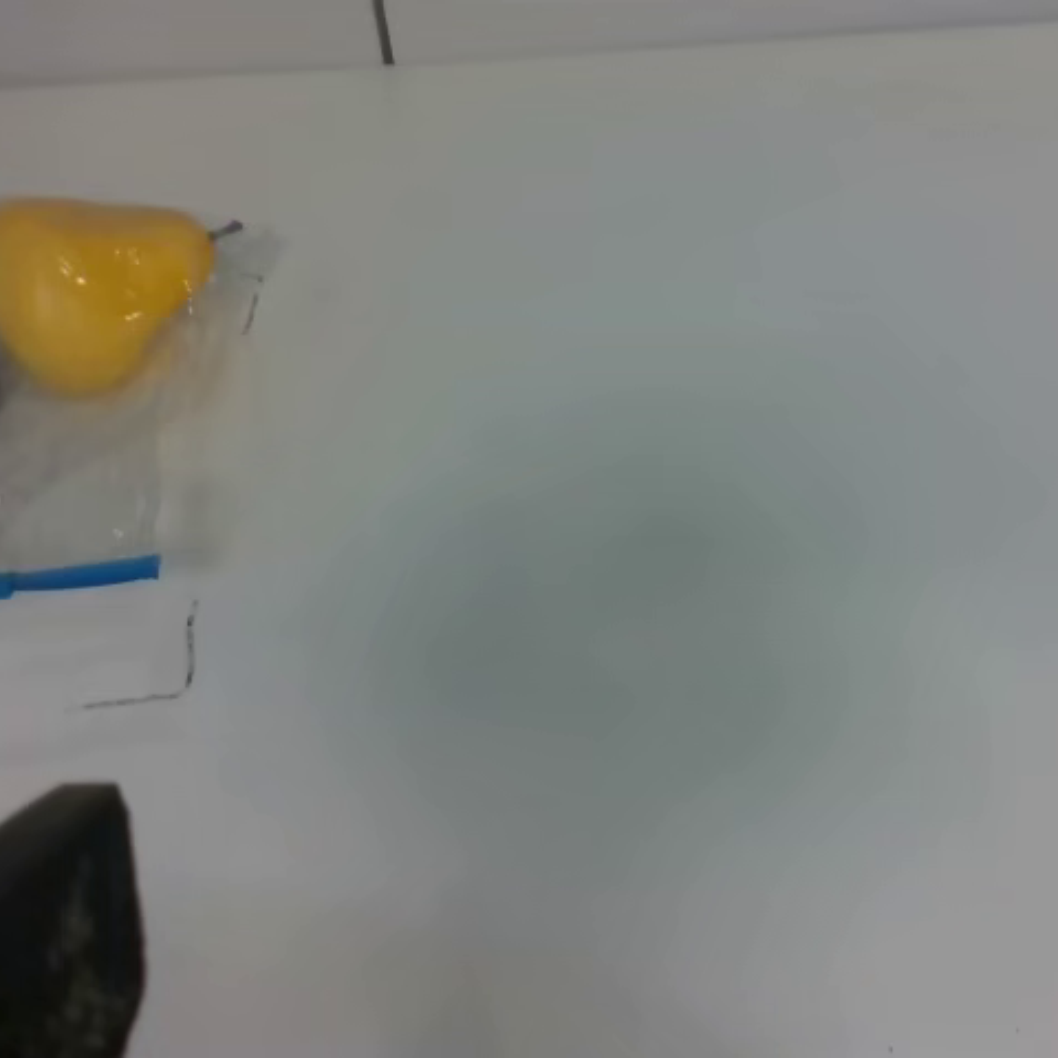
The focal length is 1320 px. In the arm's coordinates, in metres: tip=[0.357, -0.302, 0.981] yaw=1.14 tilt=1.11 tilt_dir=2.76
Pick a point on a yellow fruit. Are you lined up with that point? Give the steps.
Yellow fruit: at (76, 289)
Going straight down, the gripper lands: below the picture
Error right in the picture: about -0.212 m
Error up in the picture: about 0.341 m
Picture right, in the arm's axes = (cos(yaw), sin(yaw)) = (cos(1.14), sin(1.14)) = (0.418, 0.909)
Picture up, in the arm's axes = (-sin(yaw), cos(yaw)) = (-0.909, 0.418)
Move = error right * picture right + error up * picture up = -0.212 * (0.418, 0.909) + 0.341 * (-0.909, 0.418) = (-0.399, -0.050) m
Goal = tip + move = (0.357, -0.302) + (-0.399, -0.050) = (-0.042, -0.352) m
Distance to move = sqrt((-0.399)^2 + (-0.050)^2) = 0.402 m
Lined up (within 0.02 m)? 0.402 >= 0.02, so no
